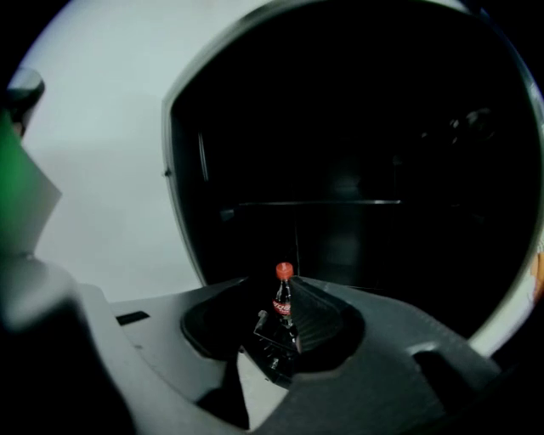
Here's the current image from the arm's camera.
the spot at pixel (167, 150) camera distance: 13.1 centimeters
